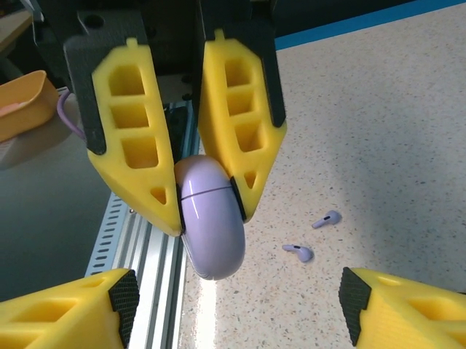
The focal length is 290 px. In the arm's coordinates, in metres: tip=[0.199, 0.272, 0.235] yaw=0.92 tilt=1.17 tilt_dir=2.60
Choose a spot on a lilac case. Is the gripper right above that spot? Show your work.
Lilac case: pixel (212, 229)
Where the gripper would land: below the picture
Offset right in the picture ≈ -0.004 m
Offset up in the picture ≈ 0.012 m
Picture right, in the arm's axes = (cos(yaw), sin(yaw)) = (cos(0.92), sin(0.92)) = (0.606, 0.796)
Picture up, in the arm's axes = (-sin(yaw), cos(yaw)) = (-0.796, 0.606)
Move = offset right × picture right + offset up × picture up = -0.004 × (0.606, 0.796) + 0.012 × (-0.796, 0.606) = (-0.012, 0.004) m
Target = tip + move = (0.199, 0.272) + (-0.012, 0.004) = (0.187, 0.276) m
Distance to move = √((-0.012)² + 0.004²) = 0.013 m
Lined up (within 0.02 m)? 0.013 < 0.02, so yes
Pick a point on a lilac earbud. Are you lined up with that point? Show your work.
Lilac earbud: pixel (298, 252)
Where the gripper would land: below the picture
Offset right in the picture ≈ 0.017 m
Offset up in the picture ≈ 0.106 m
Picture right, in the arm's axes = (cos(yaw), sin(yaw)) = (cos(0.92), sin(0.92)) = (0.606, 0.796)
Picture up, in the arm's axes = (-sin(yaw), cos(yaw)) = (-0.796, 0.606)
Move = offset right × picture right + offset up × picture up = 0.017 × (0.606, 0.796) + 0.106 × (-0.796, 0.606) = (-0.074, 0.078) m
Target = tip + move = (0.199, 0.272) + (-0.074, 0.078) = (0.125, 0.350) m
Distance to move = √((-0.074)² + 0.078²) = 0.108 m
Lined up (within 0.02 m)? 0.108 ≥ 0.02, so no
